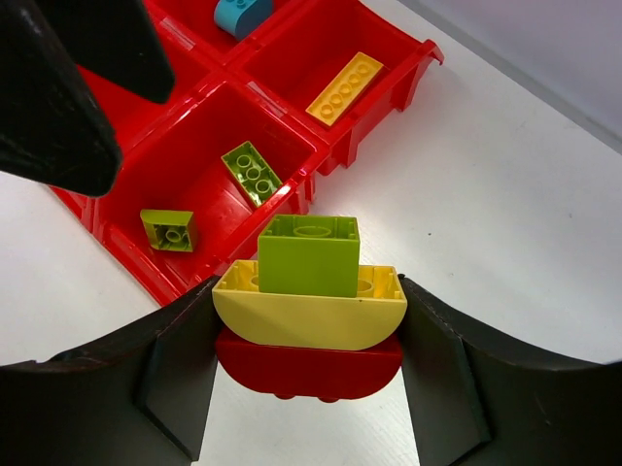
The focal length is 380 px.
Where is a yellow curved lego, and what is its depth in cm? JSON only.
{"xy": [348, 324], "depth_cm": 12.2}
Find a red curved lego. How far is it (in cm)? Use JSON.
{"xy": [331, 376], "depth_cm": 12.8}
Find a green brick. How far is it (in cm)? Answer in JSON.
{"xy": [307, 256], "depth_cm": 11.8}
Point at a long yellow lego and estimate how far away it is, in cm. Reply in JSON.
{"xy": [353, 80], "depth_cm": 40.0}
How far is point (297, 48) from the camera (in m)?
0.369
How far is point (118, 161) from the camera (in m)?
0.078
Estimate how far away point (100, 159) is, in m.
0.076
